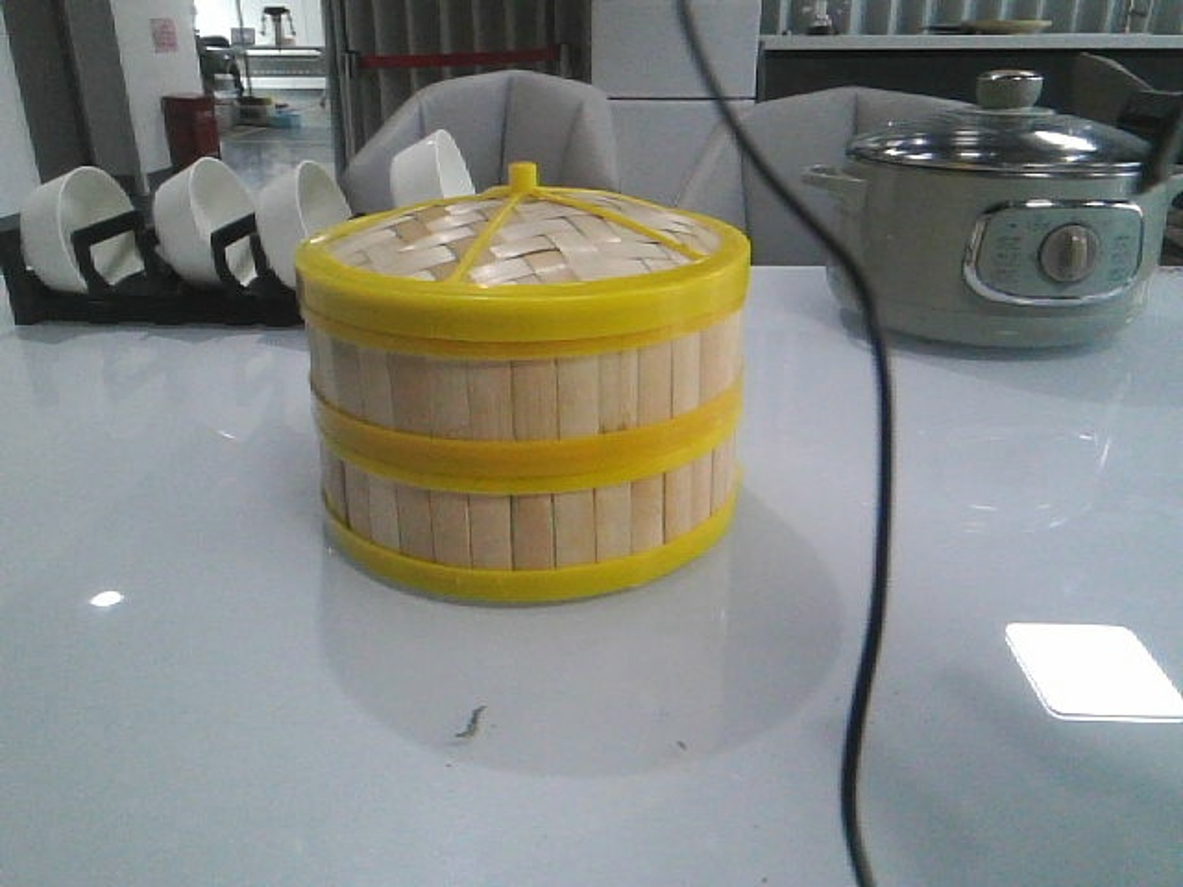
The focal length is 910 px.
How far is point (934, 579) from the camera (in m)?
0.424
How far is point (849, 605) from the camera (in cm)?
40.6
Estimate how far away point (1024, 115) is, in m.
0.699
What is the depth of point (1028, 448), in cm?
55.2
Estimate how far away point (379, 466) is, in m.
0.395
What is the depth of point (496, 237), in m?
0.397
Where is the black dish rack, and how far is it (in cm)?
(126, 279), 84.9 cm
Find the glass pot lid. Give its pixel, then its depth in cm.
(1010, 126), 69.9 cm
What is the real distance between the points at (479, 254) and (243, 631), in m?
0.191
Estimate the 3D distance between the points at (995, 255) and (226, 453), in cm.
53.0
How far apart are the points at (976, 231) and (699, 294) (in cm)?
35.5
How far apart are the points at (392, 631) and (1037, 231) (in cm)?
50.9
